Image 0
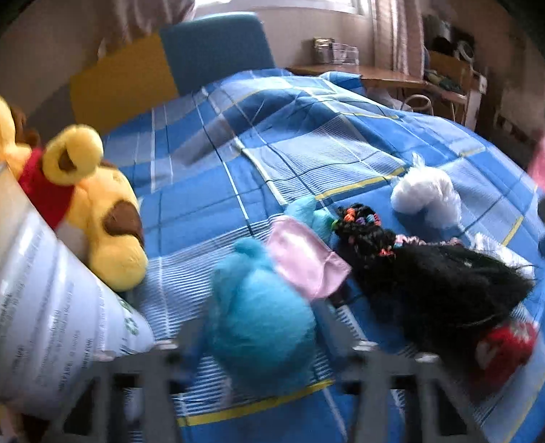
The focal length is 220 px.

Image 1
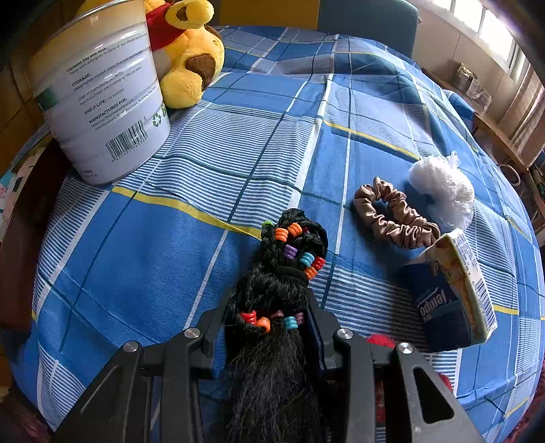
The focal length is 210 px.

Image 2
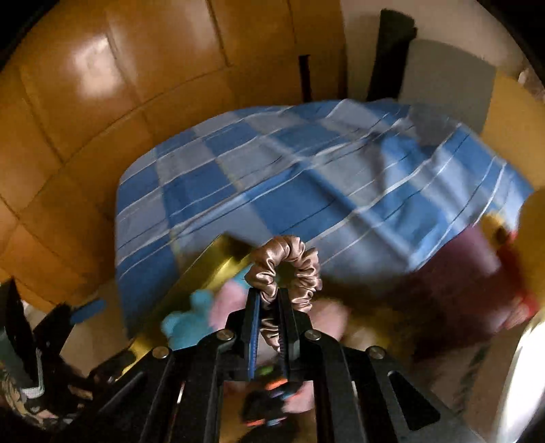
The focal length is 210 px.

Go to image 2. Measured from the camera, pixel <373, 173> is 35 cm away.
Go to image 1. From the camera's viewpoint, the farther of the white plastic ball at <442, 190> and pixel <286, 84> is pixel <286, 84>.
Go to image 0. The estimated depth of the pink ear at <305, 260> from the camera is 13 cm.
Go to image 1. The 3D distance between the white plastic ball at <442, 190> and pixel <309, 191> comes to 13 cm.
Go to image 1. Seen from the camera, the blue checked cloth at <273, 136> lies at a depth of 19 cm.
